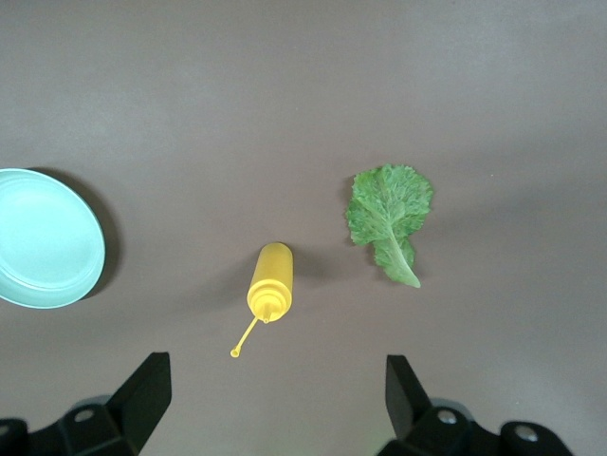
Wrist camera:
- Assuming the fingertips can cover 10 inches in a straight line, is the yellow squeeze bottle too far for them to reach? Reply YES or NO.
- NO
- What direction should the gripper shift laterally to get closer to the green lettuce leaf?
- right
- Down or up: in the picture, where is the yellow squeeze bottle compared with the green lettuce leaf?
- down
- Moving the gripper 23 inches ahead, are its fingertips carried past the green lettuce leaf? Reply YES or NO.
- YES
